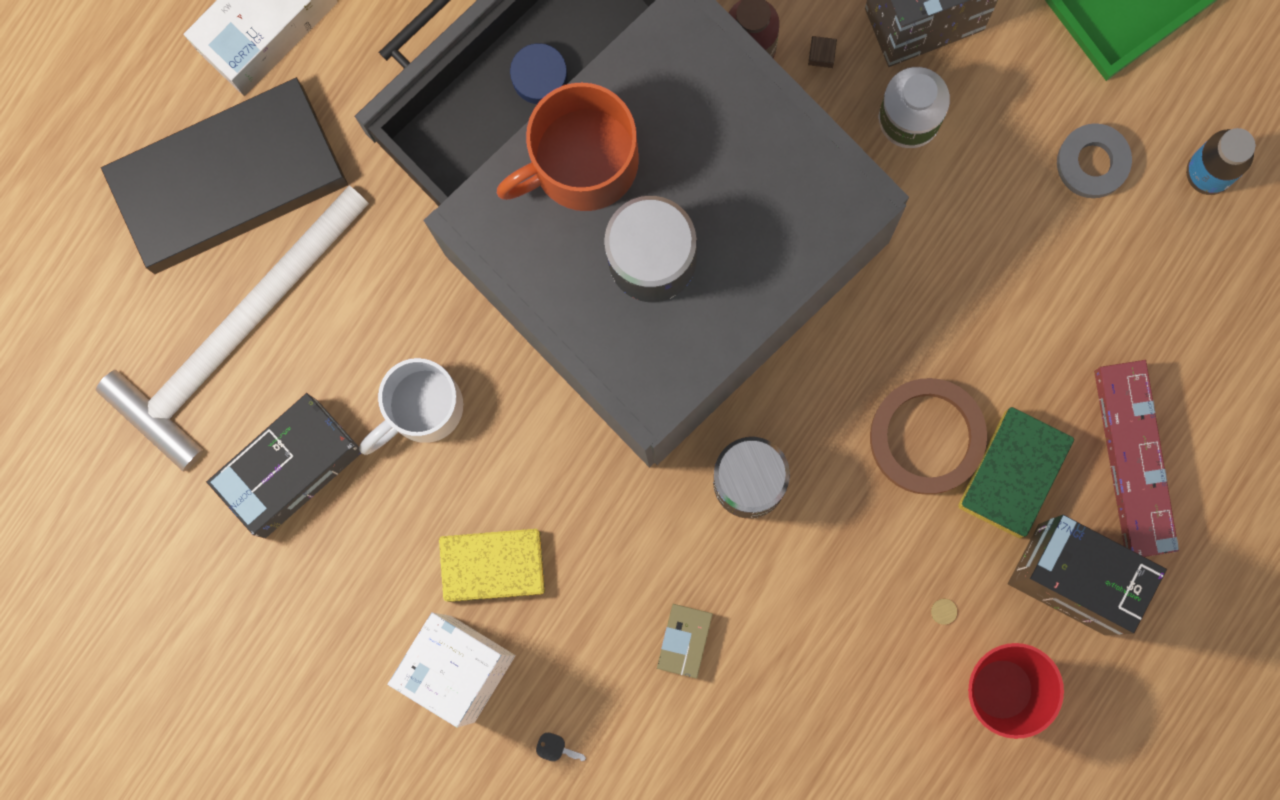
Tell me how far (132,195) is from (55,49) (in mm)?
173

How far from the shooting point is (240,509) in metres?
2.524

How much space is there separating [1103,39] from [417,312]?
2.231 ft

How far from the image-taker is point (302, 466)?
252.7cm

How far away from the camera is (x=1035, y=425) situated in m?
2.554

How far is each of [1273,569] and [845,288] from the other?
0.464m

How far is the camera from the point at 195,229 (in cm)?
258.0

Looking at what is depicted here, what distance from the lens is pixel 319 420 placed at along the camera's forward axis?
2530 mm

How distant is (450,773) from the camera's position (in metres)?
2.576

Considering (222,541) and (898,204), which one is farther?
(222,541)

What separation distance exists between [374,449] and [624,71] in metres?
0.425

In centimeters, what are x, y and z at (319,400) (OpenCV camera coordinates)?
(-29.4, 0.0, 260.9)

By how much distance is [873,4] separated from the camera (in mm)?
2568

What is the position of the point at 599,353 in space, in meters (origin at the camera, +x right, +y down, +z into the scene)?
(-0.034, -0.039, 2.391)

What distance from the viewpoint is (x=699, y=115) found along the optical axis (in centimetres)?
240.8
